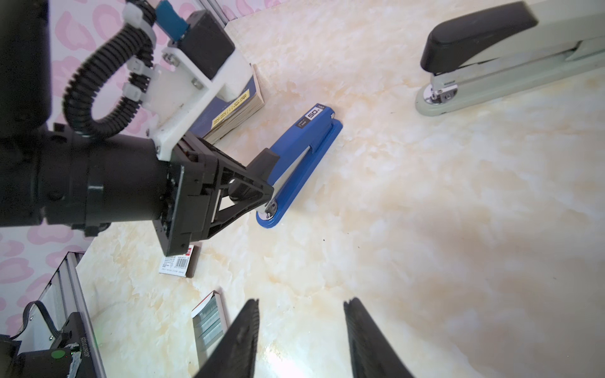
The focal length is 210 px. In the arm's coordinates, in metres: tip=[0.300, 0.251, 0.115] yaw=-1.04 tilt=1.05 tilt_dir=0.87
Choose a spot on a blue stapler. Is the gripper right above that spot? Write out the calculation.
Blue stapler: at (304, 137)
Going straight down, the gripper lands at: (362, 309)
Offset right in the image ≈ -0.030 m
Offset up in the image ≈ 0.154 m
Image right, in the arm's axes = (cos(yaw), sin(yaw)) = (cos(-1.04), sin(-1.04)) = (0.506, -0.862)
Image up, in the arm's axes = (-sin(yaw), cos(yaw)) = (0.862, 0.506)
Move = offset right · image right + offset up · image up = -0.030 · (0.506, -0.862) + 0.154 · (0.862, 0.506) = (0.118, 0.104) m
New position = tip + move = (0.300, 0.251) + (0.118, 0.104) = (0.418, 0.355) m
Length of the move = √(0.118² + 0.104²) = 0.157 m
Lined up (within 0.02 m)? 0.157 ≥ 0.02, so no
